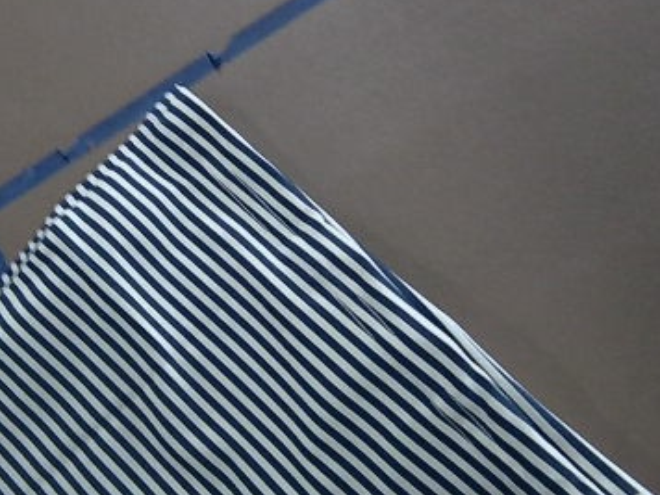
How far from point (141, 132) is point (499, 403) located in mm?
183

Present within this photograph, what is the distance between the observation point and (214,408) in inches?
12.42

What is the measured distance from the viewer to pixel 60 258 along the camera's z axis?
1.132ft

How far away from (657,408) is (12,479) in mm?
238

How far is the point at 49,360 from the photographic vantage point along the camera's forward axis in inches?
13.06

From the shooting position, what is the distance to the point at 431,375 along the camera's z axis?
30.9 centimetres

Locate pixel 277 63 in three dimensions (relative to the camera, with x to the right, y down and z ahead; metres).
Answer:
(-0.023, -0.077, 0.367)

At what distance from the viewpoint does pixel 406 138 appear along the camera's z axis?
34.7cm

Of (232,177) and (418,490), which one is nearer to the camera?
(418,490)

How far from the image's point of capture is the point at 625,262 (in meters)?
0.318

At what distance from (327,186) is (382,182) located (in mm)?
22

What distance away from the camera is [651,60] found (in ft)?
1.126

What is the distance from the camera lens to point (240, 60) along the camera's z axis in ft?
1.215

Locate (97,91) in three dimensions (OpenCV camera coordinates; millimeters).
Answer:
(-103, -69, 376)

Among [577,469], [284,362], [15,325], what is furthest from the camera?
[15,325]

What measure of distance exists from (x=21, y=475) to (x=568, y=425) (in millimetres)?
204

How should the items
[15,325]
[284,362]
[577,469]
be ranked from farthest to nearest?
[15,325], [284,362], [577,469]

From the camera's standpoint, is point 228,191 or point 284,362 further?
point 228,191

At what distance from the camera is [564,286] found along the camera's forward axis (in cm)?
31.9

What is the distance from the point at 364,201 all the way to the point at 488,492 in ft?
0.389

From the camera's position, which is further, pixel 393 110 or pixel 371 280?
pixel 393 110

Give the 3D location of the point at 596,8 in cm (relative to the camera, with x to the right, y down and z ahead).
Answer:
(10.2, -9.2, 35.4)

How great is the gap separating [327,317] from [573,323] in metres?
0.087
